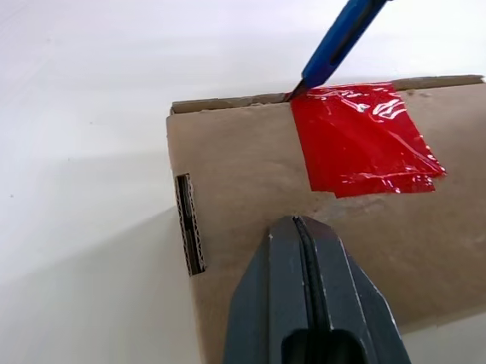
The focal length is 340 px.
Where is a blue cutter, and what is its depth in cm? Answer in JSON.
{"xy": [359, 13], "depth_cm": 10.4}
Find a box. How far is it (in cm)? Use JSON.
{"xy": [454, 251], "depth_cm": 10.3}
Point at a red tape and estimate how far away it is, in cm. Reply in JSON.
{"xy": [362, 144], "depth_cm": 12.1}
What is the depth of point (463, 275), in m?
0.10
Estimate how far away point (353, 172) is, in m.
0.12
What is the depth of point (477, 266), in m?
0.10
